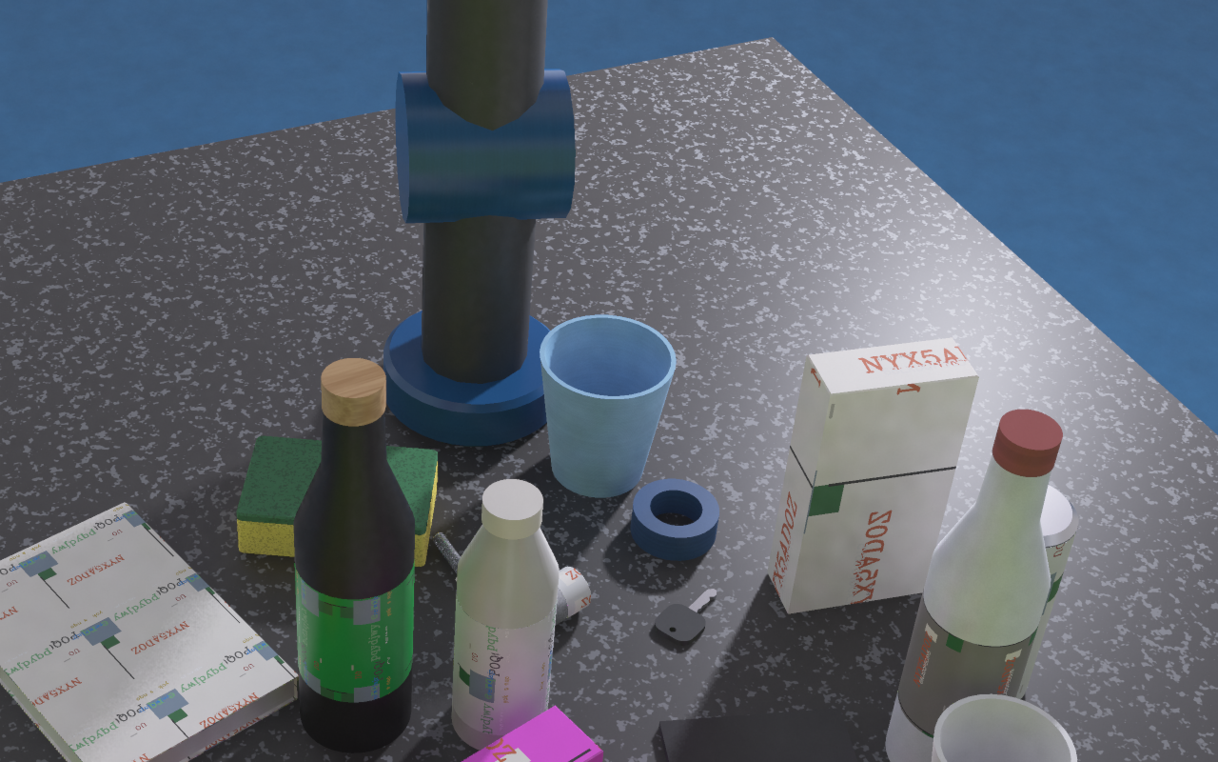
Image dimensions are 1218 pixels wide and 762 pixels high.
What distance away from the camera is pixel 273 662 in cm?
103.1

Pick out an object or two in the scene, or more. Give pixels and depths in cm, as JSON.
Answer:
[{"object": "box", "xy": [869, 472], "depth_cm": 105.8}, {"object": "bottle", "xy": [503, 617], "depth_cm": 95.2}]

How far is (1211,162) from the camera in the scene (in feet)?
10.56

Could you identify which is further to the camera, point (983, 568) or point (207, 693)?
point (207, 693)

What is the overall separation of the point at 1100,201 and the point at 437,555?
2.19 m

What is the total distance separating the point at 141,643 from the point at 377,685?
0.477 ft

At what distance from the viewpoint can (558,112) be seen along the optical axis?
1100 millimetres

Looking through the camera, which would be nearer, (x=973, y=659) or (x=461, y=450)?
(x=973, y=659)

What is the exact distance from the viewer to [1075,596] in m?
1.15

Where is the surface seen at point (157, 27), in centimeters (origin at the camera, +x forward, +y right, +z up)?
(329.7, -78.2, 61.2)

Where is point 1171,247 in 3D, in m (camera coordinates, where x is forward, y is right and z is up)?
(3.004, 0.888, 0.211)

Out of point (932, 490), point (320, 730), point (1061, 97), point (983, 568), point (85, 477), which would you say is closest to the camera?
point (983, 568)

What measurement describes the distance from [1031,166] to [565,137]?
2199mm

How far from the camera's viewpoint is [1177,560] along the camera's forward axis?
1178mm

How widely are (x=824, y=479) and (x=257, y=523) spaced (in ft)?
1.08

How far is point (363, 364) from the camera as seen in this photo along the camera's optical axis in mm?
897

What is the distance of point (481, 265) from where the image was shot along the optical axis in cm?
114.7

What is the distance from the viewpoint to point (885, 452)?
1052 mm
